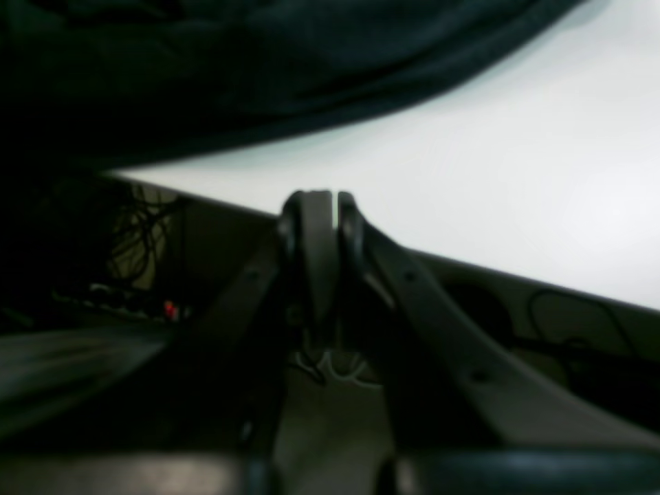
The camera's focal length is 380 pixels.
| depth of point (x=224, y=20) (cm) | 17 |
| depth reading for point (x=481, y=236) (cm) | 16 |
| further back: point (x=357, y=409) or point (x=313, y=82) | point (x=357, y=409) |
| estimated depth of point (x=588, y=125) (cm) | 17 |
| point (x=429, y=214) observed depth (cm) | 16 |
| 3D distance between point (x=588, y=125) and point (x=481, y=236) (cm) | 7 |
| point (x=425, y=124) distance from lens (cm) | 17 |
